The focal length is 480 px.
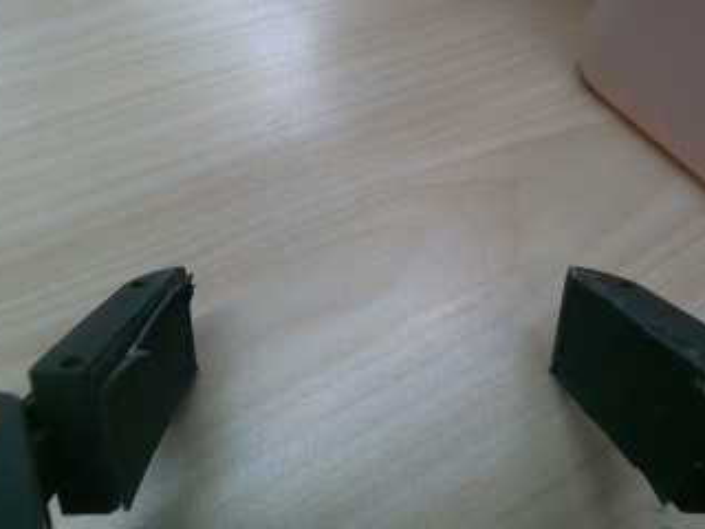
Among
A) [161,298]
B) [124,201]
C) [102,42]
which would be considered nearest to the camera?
[161,298]

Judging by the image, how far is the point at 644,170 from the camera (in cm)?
13.5

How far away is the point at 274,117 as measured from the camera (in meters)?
0.138

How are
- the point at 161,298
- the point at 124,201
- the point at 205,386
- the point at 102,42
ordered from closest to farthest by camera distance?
the point at 161,298, the point at 205,386, the point at 124,201, the point at 102,42

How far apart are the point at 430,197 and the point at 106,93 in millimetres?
101

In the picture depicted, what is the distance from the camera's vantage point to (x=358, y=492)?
0.092 m

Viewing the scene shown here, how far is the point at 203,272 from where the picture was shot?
0.113 m

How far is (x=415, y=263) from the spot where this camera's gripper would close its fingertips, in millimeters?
14

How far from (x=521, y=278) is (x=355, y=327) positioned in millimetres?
42

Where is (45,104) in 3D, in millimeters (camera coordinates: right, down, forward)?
(-91, -47, 136)

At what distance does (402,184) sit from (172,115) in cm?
7.0

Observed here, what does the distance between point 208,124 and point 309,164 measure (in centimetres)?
3.3

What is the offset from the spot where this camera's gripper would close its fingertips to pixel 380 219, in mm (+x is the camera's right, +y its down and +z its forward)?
(3, -19, 9)

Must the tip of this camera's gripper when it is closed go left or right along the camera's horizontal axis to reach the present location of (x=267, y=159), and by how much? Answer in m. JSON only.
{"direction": "left", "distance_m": 0.027}

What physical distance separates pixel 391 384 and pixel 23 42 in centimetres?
15.8

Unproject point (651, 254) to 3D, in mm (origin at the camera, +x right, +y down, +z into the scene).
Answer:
(74, -2, 122)

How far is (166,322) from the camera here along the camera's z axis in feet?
0.249

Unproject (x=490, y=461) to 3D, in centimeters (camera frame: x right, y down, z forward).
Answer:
(2.7, 3.9, 9.6)

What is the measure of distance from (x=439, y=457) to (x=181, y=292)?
0.059 meters

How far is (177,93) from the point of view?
14.1 centimetres

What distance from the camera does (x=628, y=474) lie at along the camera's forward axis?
3.80 inches

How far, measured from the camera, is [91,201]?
0.396ft

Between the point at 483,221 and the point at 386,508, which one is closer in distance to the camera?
the point at 386,508

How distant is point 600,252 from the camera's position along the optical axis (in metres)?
0.122

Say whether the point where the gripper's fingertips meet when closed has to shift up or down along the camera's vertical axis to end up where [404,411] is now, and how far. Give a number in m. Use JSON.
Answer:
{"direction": "down", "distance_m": 0.023}

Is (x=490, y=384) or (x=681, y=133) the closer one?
(x=490, y=384)

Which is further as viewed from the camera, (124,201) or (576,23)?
(576,23)
